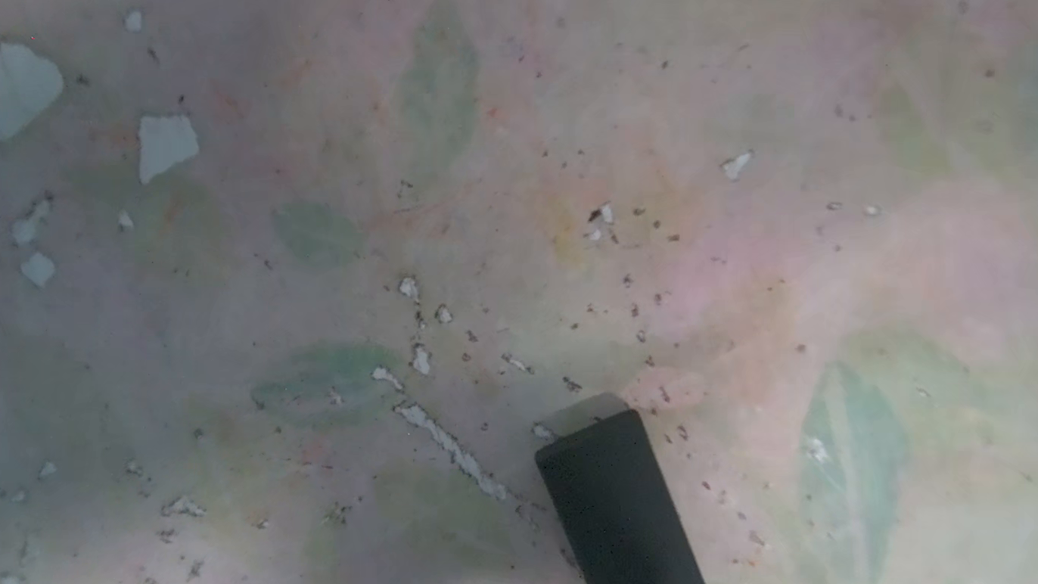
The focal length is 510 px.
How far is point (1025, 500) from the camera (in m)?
0.116
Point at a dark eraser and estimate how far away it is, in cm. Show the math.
Pixel: (627, 551)
Edges: (571, 546), (673, 505)
Apparent size = √((673 − 571)² + (546 − 505)²) = 110 px
Actual size ≈ 2.4 cm
Distance from the camera = focal length × actual size / apparent size = 510 × 2.4 / 110 = 11.1 cm
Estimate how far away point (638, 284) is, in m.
0.113
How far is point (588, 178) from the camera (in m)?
0.111
